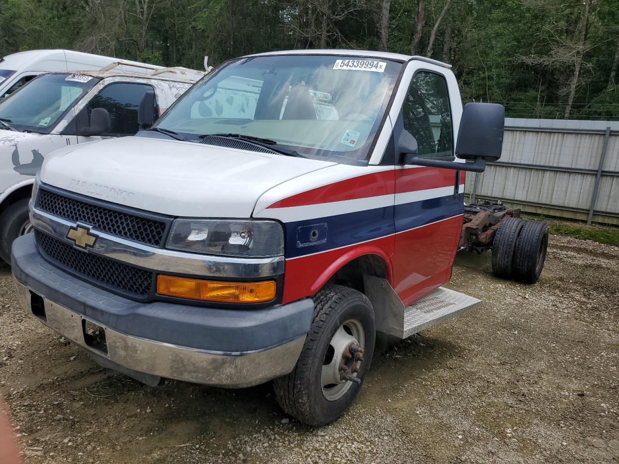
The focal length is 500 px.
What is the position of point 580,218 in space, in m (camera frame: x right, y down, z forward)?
(6.11, -0.31, 11.38)

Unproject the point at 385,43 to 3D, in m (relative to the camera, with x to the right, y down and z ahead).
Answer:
(2.91, -7.20, 19.25)

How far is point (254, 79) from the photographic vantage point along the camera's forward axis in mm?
3799

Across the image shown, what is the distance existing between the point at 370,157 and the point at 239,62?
5.40 ft

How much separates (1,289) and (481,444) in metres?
4.63

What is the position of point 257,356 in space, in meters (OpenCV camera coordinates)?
(-0.24, 0.58, 2.33)

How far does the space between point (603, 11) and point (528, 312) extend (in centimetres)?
2406

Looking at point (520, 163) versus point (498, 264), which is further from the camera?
point (520, 163)

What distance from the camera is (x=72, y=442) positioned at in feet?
9.10

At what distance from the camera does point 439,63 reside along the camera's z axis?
12.8 feet

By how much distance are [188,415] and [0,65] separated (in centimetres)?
980

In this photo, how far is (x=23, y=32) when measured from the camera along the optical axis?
107ft

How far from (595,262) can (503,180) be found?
4631 mm

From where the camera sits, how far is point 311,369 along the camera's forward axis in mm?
2711

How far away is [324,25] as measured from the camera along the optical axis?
20672 mm

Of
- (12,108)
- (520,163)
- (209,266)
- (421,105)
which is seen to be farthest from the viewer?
(520,163)

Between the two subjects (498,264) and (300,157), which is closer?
(300,157)

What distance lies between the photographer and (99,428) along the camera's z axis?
9.55 ft

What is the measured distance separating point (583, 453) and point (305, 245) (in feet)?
7.30

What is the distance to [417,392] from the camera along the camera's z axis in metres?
3.65

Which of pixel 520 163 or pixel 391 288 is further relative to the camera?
pixel 520 163

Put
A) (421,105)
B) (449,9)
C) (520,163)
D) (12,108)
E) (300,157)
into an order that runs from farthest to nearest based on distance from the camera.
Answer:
(449,9), (520,163), (12,108), (421,105), (300,157)

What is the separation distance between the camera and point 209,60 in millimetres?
26969
